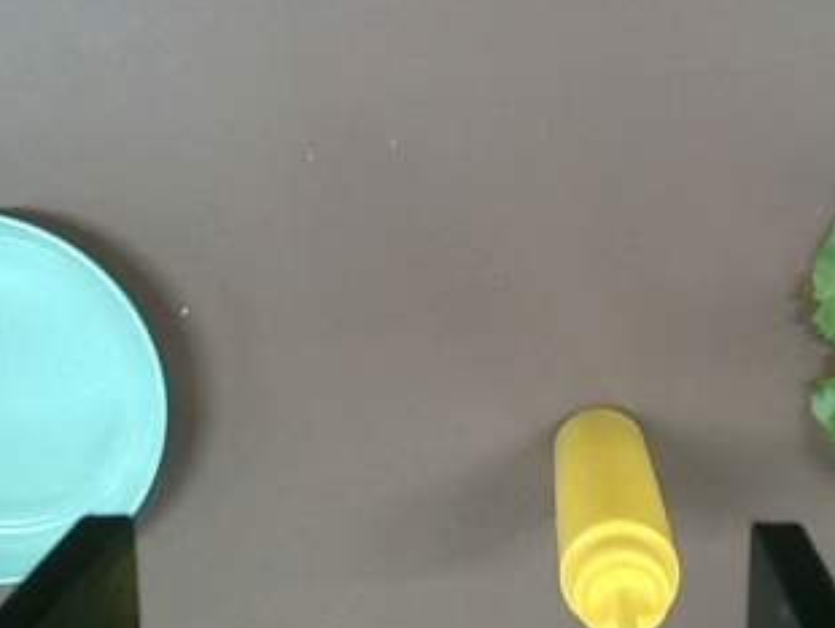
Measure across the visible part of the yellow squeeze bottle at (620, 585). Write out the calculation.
True size: about 4.5 cm
Edge pixels: (567, 600), (676, 571)
Size in the image = sqrt((676 - 567)^2 + (600 - 571)^2) = 113 px
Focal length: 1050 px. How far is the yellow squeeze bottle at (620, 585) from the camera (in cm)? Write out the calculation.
Distance = focal length * true size / size in the image = 1050 * 4.5 / 113 = 41.8 cm
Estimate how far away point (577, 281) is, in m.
0.536
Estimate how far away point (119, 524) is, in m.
0.143
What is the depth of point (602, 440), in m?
0.505
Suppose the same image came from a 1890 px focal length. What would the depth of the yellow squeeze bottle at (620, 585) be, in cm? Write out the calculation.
Distance = focal length * true size / size in the image = 1890 * 4.5 / 113 = 75.3 cm
